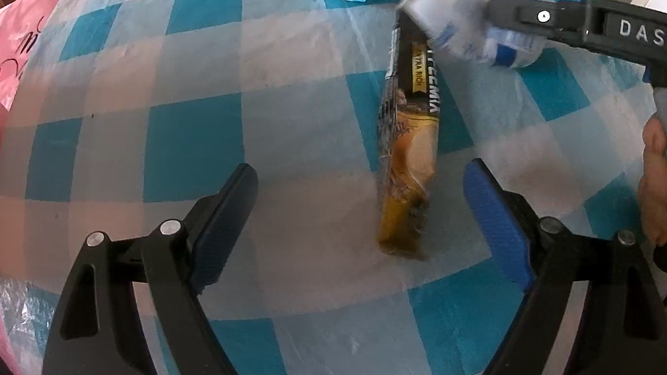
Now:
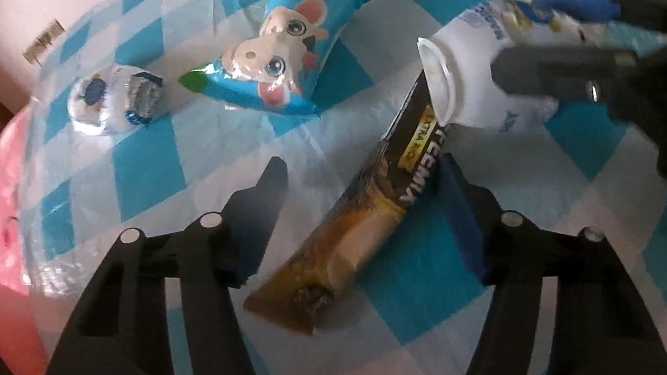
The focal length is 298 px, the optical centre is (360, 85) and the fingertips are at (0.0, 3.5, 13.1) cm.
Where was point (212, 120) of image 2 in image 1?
out of view
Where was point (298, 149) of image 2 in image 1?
[339, 19]
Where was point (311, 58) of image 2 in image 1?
out of view
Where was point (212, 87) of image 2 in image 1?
out of view
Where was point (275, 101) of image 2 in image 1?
out of view
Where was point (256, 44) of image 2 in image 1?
out of view
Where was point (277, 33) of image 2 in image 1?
out of view
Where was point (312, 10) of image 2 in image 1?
out of view
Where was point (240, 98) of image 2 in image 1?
out of view
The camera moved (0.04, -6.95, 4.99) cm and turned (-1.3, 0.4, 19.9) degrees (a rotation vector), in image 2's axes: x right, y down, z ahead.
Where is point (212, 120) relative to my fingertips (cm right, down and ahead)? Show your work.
In image 1: out of view, so can't triangulate
Depth by eye ≈ 15.1 cm
Right of the camera ≈ -8.3 cm
Down from the camera ≈ 2.0 cm
From the fingertips = (right, down, depth) - fingertips = (-8.3, 2.0, 15.1) - (0.0, 3.5, 13.1) = (-8.3, -1.5, 2.0) cm
Between the fingers? no
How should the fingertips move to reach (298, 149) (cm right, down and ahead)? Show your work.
In image 1: (339, 19)
Lens distortion: small
With the camera's turn undone = (339, 19) rotated by (1.3, -0.4, -19.9) degrees = (314, 23)
Disparity in y = 23 - 149 = -126 px
Pixels from centre = 23 - 85 = -62 px
Depth = (focal length * move down - pixels from centre * move ahead) / disparity = (298 * (-6.95) - (-62) * 4.99) / (-126) = (-2071.1 - (-309.38)) / (-126) = -1761.72 / (-126) = 14.0 cm
Right of the camera = (x - centre x) * depth / focal length = (298 - 360) * 14.0 / 298 = -2.9 cm
Down from the camera = (y - centre y) * depth / focal length = (149 - 85) * 14.0 / 298 = 3.0 cm
From the fingertips = (right, down, depth) - fingertips = (-2.9, 3.0, 14.0) - (0.0, 3.5, 13.1) = (-2.9, -0.5, 0.9) cm
Between the fingers? maybe
